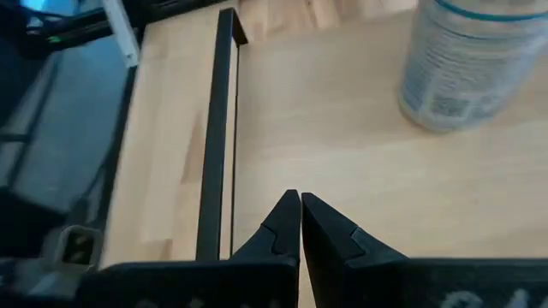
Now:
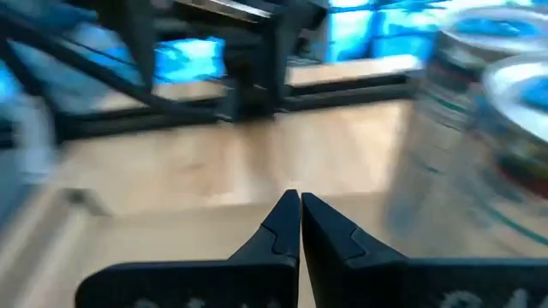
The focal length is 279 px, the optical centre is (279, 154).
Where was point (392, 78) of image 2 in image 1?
out of view
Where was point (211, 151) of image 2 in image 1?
[291, 12]
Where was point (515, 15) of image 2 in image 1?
out of view
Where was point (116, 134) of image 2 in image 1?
[187, 11]
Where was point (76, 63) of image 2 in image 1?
out of view
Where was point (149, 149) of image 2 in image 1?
hidden
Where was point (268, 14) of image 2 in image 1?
out of view
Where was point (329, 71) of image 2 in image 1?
out of view
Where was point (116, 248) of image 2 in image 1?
[273, 67]
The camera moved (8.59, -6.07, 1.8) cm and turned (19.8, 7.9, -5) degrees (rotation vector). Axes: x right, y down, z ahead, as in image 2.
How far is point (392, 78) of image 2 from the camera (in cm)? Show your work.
In image 1: out of view, so can't triangulate
Estimated depth: about 59.8 cm
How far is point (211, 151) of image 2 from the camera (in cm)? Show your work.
In image 1: (291, 12)
Lens distortion: small
With the camera's turn undone = (291, 12) rotated by (-19.8, -7.9, 5) degrees = (260, 119)
Disparity in x = 260 - 211 = 49 px
Pixels from centre = 260 - 279 = -19 px
Depth = (focal length * move right - pixels from centre * move ahead) / disparity = (279 * 8.59 - (-19) * 1.8) / 49 = (2396.61 - (-34.2)) / 49 = 2430.81 / 49 = 49.6 cm
